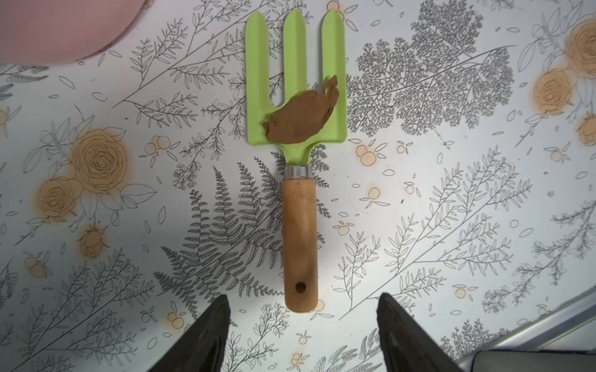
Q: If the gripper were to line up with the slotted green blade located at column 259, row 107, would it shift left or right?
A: left
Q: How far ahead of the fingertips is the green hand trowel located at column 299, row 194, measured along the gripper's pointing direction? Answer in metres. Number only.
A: 0.053
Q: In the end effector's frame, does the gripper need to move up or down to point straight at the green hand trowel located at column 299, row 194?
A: up
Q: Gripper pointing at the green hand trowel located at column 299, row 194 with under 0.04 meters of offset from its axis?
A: yes
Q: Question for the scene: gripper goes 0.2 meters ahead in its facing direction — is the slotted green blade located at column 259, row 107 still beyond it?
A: no
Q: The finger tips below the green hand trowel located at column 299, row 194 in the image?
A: yes
